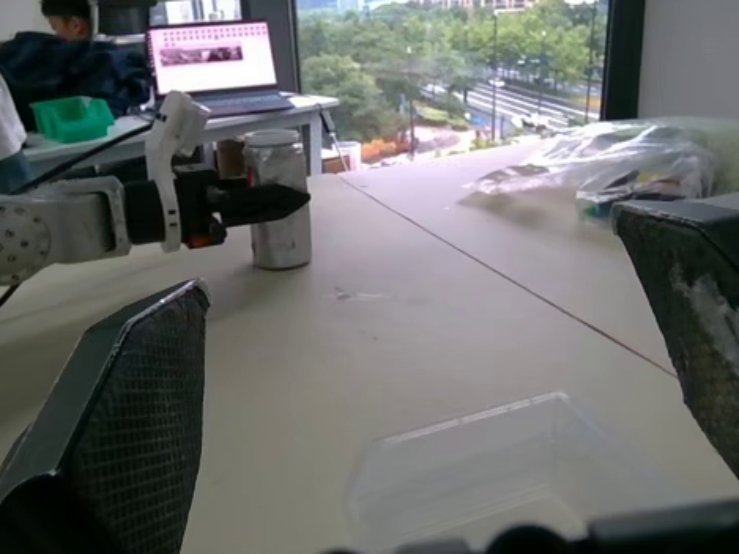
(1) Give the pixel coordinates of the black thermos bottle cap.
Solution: I can't see the black thermos bottle cap here.
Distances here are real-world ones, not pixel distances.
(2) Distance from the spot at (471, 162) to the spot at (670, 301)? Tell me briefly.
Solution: I get 73.3 centimetres.
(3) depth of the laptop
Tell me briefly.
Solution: 164.5 centimetres or so.
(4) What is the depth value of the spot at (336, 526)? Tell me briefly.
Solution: Depth: 26.2 centimetres.
